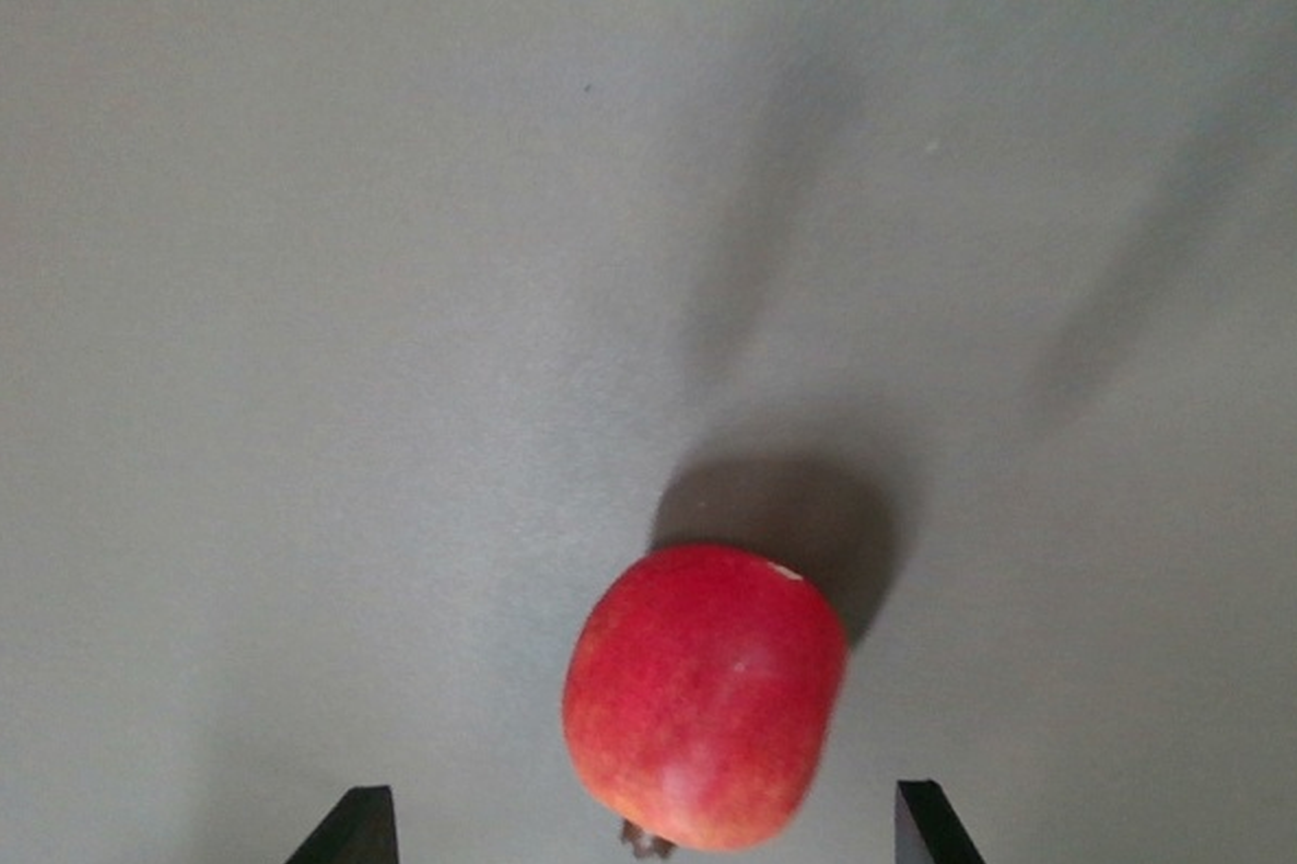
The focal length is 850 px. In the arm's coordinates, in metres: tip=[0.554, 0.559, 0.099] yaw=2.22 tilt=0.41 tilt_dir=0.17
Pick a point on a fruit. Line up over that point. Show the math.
Fruit: at (705, 674)
Where the gripper would land: (677, 703)
Error right in the image ≈ 0.006 m
Error up in the image ≈ 0.004 m
Image right, in the arm's axes = (cos(yaw), sin(yaw)) = (cos(2.22), sin(2.22)) = (-0.605, 0.797)
Image up, in the arm's axes = (-sin(yaw), cos(yaw)) = (-0.797, -0.605)
Move = error right × image right + error up × image up = 0.006 × (-0.605, 0.797) + 0.004 × (-0.797, -0.605) = (-0.007, 0.002) m
Goal = tip + move = (0.554, 0.559) + (-0.007, 0.002) = (0.547, 0.561) m
Distance to move = √((-0.007)² + 0.002²) = 0.007 m
Lined up before the move (within 0.02 m)? 0.007 < 0.02, so yes
